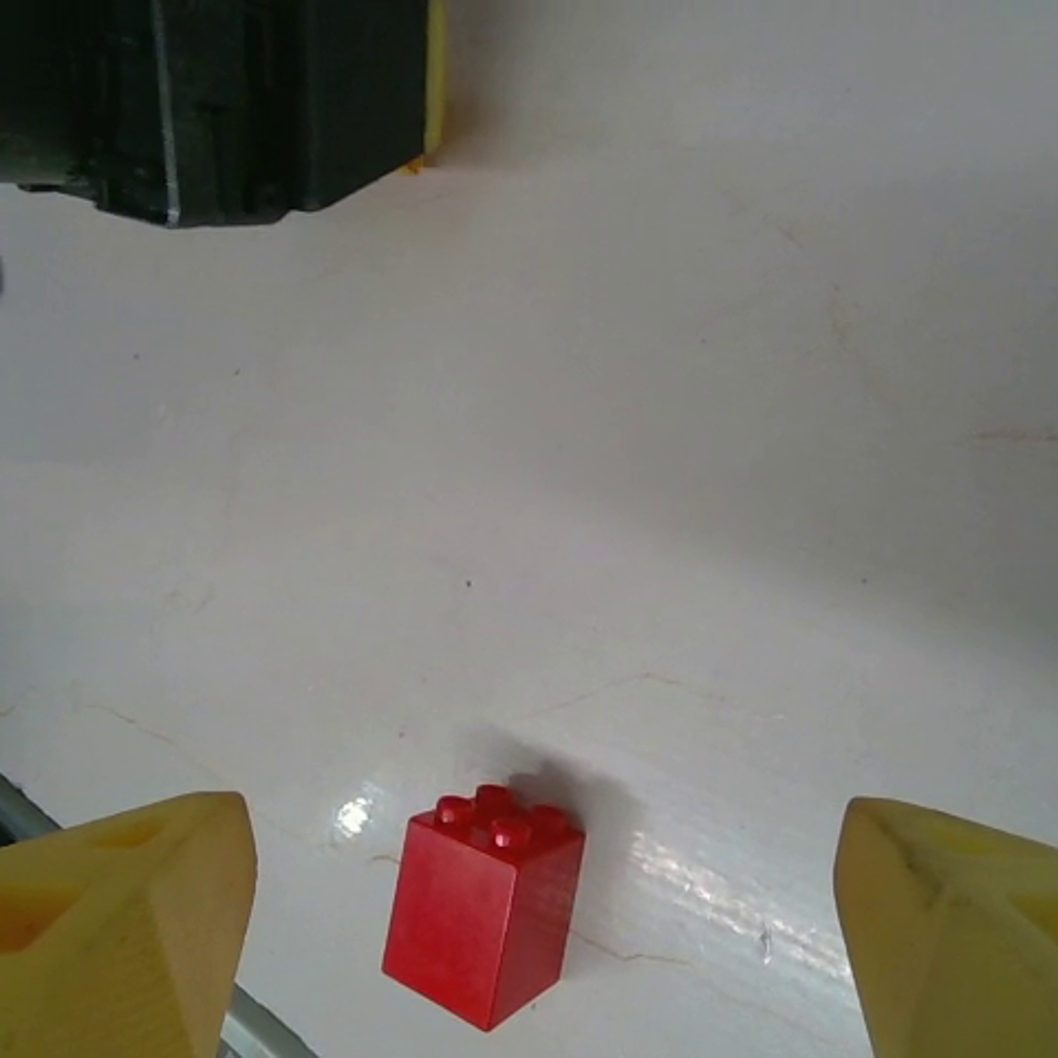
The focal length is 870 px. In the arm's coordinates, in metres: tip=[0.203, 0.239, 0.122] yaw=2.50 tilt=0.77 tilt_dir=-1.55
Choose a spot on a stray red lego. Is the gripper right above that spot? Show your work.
Stray red lego: at (486, 887)
Going straight down, the gripper lands at: (803, 734)
Gap right in the picture: about -0.062 m
Gap up in the picture: about -0.034 m
Picture right, in the arm's axes = (cos(yaw), sin(yaw)) = (cos(2.50), sin(2.50)) = (-0.801, 0.598)
Picture up, in the arm's axes = (-sin(yaw), cos(yaw)) = (-0.598, -0.801)
Move = gap right * picture right + gap up * picture up = -0.062 * (-0.801, 0.598) + (-0.034) * (-0.598, -0.801) = (0.070, -0.010) m
New position = tip + move = (0.203, 0.239) + (0.070, -0.010) = (0.273, 0.229) m
Length of the move = sqrt(0.070^2 + (-0.010)^2) = 0.071 m
Lined up (within 0.02 m)? 0.071 >= 0.02, so no
